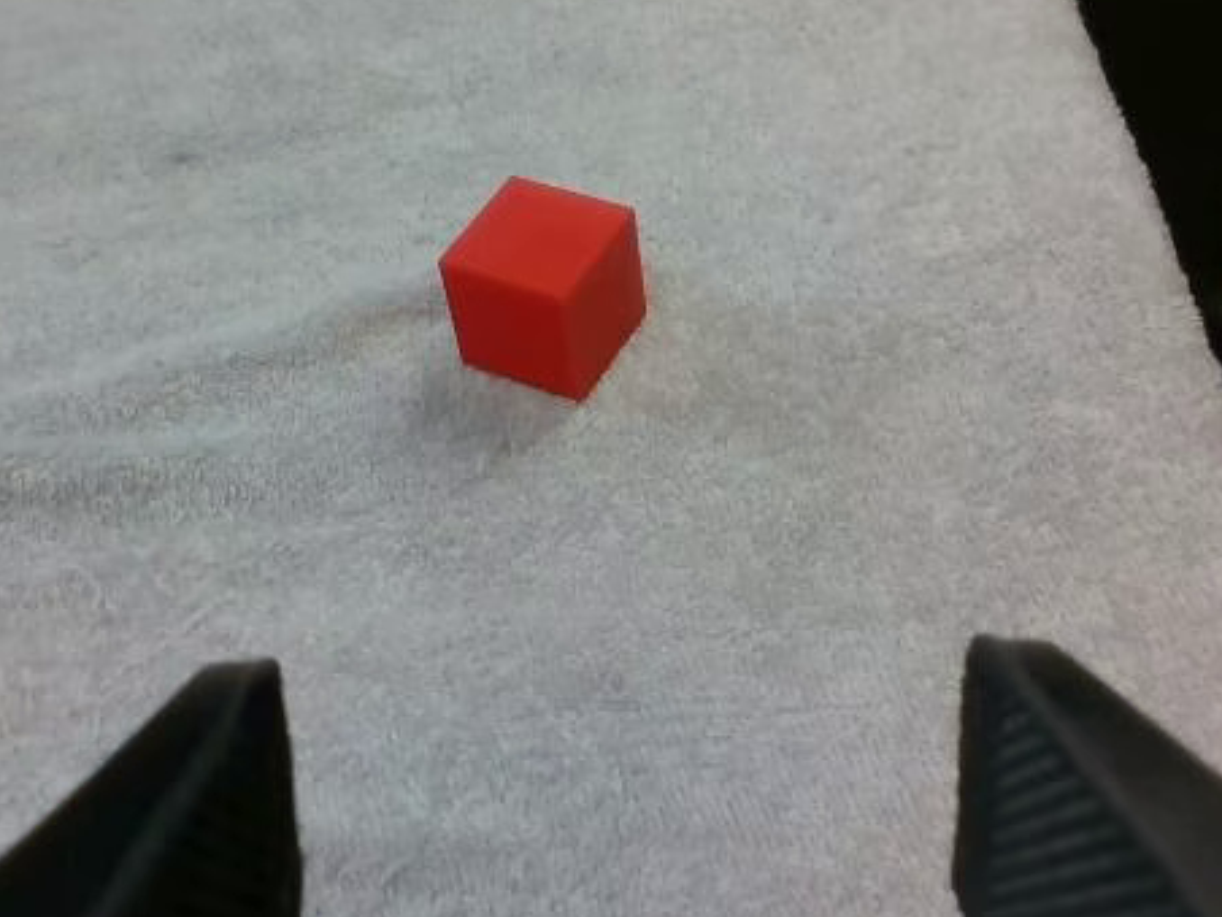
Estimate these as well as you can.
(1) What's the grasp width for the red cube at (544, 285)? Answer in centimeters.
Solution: About 5.9 cm.
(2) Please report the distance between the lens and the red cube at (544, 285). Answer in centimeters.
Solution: I'd estimate 41.9 cm.
